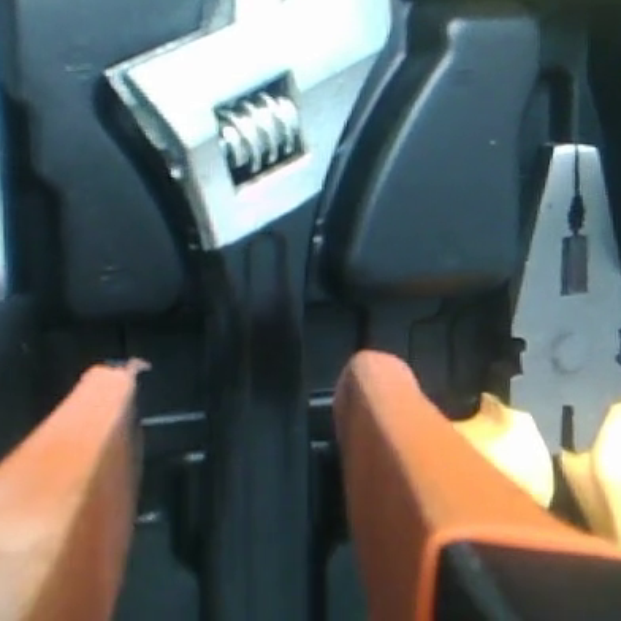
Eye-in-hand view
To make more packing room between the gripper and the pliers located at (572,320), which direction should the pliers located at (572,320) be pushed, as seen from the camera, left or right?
right

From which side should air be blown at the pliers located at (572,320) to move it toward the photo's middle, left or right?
right

